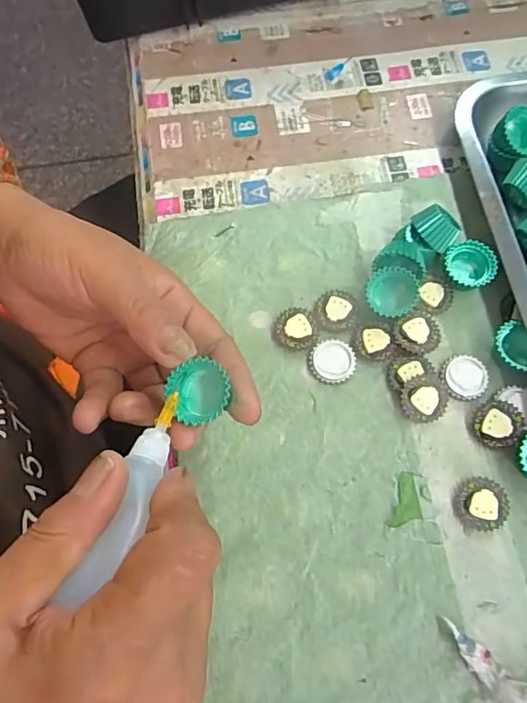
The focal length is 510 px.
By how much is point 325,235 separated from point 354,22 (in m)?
0.203

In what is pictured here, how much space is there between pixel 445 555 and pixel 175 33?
42.5 centimetres

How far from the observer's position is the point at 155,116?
388mm

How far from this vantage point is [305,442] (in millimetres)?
305

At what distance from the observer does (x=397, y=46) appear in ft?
1.344

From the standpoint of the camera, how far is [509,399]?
303mm

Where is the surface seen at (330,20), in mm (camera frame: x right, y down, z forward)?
(54, -271, 419)

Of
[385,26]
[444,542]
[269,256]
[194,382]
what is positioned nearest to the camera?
[194,382]

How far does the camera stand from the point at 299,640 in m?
0.269

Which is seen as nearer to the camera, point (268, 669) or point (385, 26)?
point (268, 669)

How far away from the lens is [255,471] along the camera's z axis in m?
0.300

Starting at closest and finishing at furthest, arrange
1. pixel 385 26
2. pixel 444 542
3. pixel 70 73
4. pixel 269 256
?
pixel 444 542
pixel 269 256
pixel 385 26
pixel 70 73

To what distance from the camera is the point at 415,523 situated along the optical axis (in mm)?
290

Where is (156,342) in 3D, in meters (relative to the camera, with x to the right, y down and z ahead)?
(-0.052, -0.004, 0.246)

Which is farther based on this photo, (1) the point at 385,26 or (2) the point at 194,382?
(1) the point at 385,26

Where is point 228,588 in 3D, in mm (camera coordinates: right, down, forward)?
(-19, 128, 277)

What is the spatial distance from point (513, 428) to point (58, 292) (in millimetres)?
262

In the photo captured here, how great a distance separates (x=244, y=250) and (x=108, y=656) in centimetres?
25.6

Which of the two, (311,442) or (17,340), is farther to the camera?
(17,340)

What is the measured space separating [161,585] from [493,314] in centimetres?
27.2

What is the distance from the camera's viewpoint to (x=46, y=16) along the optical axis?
1.527 meters

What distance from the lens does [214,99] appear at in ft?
1.290

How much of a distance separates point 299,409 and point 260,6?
33.5 cm
